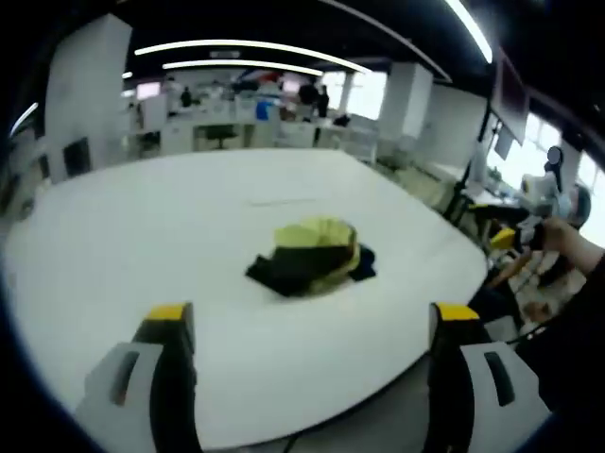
**Question:** How far is the surface at (291,202) from where the picture was taken, in m?
**Answer:** 0.65 meters

**Question:** How far is the white desk seen at (170,226) from where the picture was taken, in m?
**Answer:** 0.44 meters

**Question:** How far is the surface at (287,65) from where the picture was taken, in m?
**Answer:** 4.66 meters

**Question:** How far is the surface at (449,159) from where the picture was taken, in m?
**Answer:** 3.75 meters

**Question:** How far is the surface at (259,113) from where the picture was taken, in m?
**Answer:** 2.18 meters

**Question:** How far is the surface at (379,342) from where the picture was taken, in m?
**Answer:** 0.30 meters

**Question:** What's the depth of the surface at (261,89) in this frame, in m?
**Answer:** 4.64 meters

